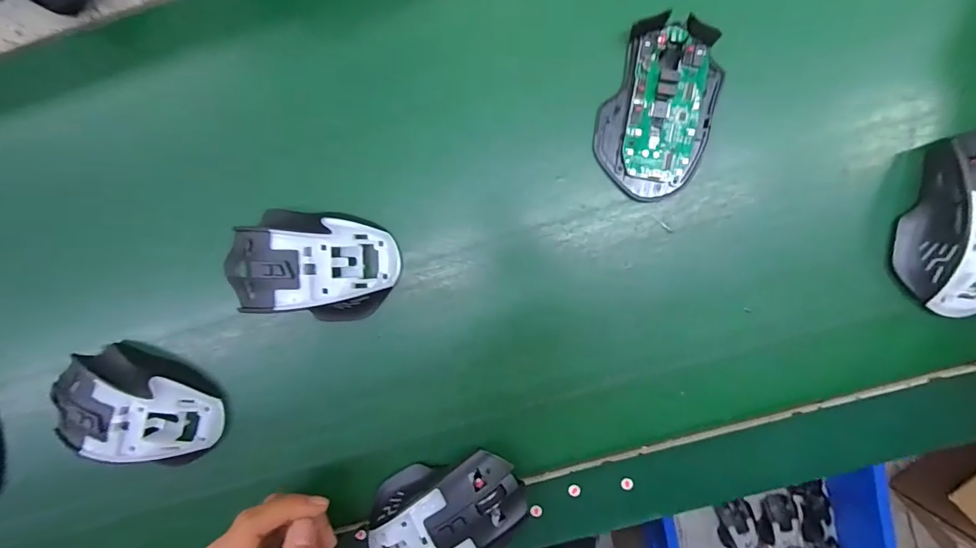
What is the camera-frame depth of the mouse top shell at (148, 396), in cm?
31.2
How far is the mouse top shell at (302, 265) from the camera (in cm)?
30.6
